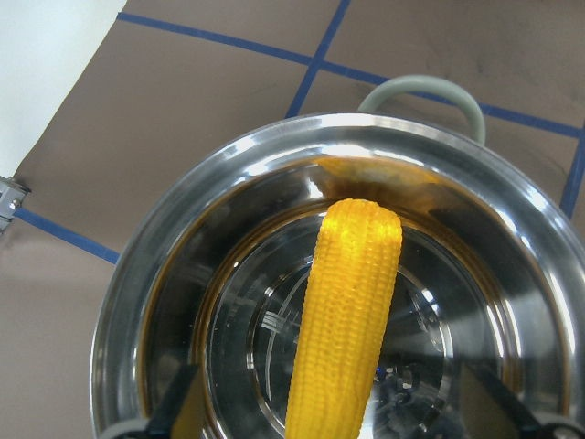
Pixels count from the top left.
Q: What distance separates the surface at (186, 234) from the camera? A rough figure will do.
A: Roughly 24 centimetres.
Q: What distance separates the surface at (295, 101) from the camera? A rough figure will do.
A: Roughly 39 centimetres.
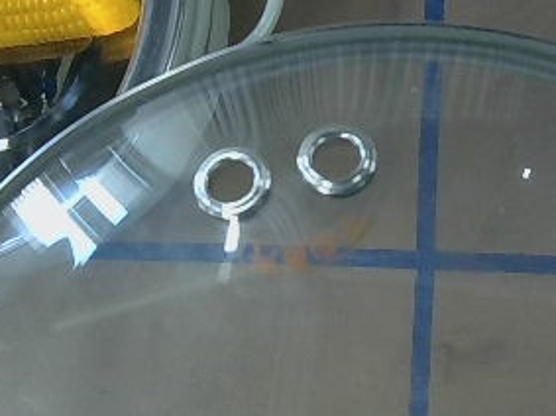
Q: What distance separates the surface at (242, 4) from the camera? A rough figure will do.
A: Roughly 47 centimetres.
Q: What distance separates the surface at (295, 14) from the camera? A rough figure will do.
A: Roughly 47 centimetres.
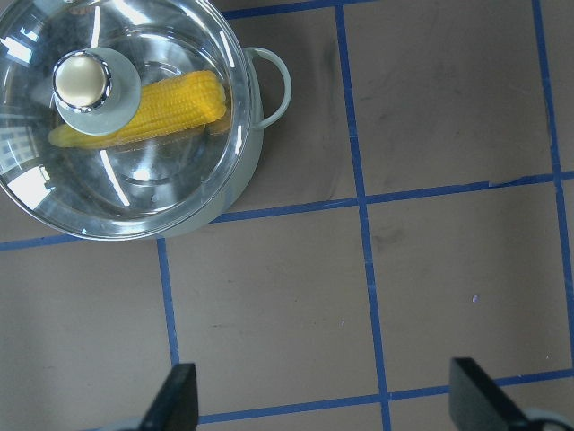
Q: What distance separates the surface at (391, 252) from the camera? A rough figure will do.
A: Roughly 49 centimetres.
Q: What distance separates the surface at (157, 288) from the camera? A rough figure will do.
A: Roughly 49 centimetres.
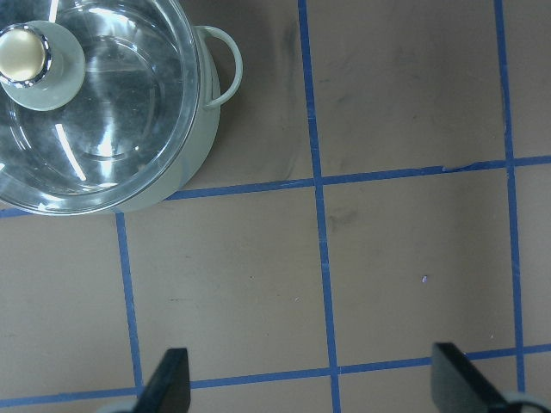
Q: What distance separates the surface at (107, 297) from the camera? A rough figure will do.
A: Roughly 49 centimetres.
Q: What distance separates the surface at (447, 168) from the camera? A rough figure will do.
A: Roughly 48 centimetres.
